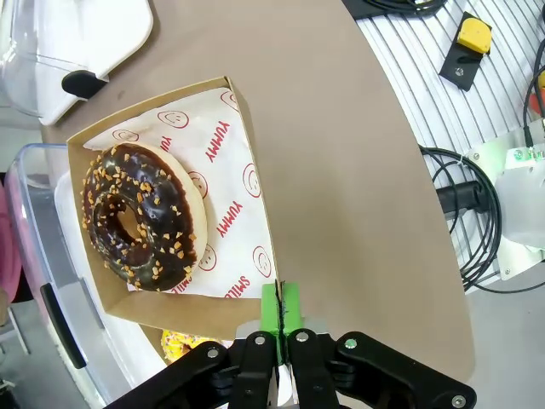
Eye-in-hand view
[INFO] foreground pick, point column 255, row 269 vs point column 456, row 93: Point column 255, row 269.
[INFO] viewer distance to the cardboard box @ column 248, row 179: 15.2cm.
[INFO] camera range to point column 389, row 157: 33.9cm.
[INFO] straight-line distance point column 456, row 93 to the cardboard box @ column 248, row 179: 46.6cm.
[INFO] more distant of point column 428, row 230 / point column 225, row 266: Point column 428, row 230.
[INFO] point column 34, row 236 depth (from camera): 26.0cm.
